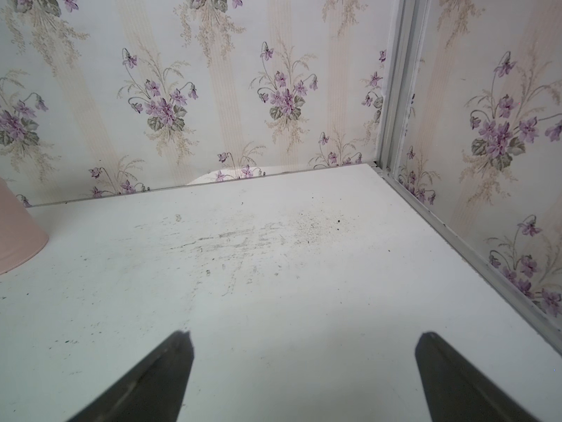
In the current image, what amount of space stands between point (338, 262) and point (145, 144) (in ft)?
1.364

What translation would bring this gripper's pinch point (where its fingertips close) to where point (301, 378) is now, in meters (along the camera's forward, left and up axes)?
(0.091, -0.009, -0.073)

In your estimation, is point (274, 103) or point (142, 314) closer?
point (142, 314)

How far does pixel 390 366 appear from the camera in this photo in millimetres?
185

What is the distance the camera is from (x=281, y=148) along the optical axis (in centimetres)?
50.7

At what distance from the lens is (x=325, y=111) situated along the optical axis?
1.581ft

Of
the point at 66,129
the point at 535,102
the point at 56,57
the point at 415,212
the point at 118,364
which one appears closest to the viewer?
the point at 118,364

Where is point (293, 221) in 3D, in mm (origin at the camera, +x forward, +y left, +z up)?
(349, -21, -15)

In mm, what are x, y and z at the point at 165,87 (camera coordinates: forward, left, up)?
(433, 201, 204)

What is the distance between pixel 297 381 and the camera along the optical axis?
0.606 ft

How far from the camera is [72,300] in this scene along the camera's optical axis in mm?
270

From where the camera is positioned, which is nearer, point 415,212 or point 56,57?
point 415,212

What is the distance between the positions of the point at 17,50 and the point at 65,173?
18.3 centimetres

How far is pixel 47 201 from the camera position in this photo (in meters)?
0.490

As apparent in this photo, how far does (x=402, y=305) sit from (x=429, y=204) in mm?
279

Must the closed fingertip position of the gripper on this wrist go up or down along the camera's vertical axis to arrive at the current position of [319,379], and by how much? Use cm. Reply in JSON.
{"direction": "down", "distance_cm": 7.3}

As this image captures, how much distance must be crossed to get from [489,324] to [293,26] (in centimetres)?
47.4

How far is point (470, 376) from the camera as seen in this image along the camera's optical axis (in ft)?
0.217

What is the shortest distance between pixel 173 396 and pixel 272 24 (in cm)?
47.7

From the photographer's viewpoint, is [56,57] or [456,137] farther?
[56,57]

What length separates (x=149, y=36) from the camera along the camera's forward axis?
0.397 meters

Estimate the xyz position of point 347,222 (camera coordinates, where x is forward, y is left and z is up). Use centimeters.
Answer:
(33.7, -9.7, -1.5)

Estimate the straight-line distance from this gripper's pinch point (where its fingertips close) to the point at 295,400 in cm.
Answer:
11.4

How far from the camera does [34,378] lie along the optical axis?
0.210m

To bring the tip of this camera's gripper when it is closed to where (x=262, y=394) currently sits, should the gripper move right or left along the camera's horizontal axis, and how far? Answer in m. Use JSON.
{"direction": "left", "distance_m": 0.021}

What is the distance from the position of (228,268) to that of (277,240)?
0.231ft

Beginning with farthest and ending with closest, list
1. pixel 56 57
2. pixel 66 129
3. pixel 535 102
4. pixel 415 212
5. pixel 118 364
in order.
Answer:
pixel 66 129, pixel 56 57, pixel 415 212, pixel 535 102, pixel 118 364
